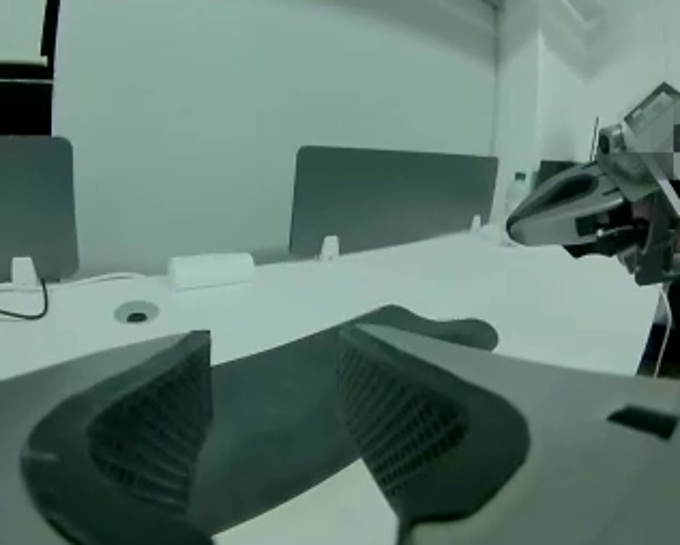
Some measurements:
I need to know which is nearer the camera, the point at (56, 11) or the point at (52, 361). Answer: the point at (52, 361)
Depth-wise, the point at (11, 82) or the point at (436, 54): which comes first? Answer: the point at (11, 82)
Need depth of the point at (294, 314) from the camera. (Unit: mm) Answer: 527 millimeters
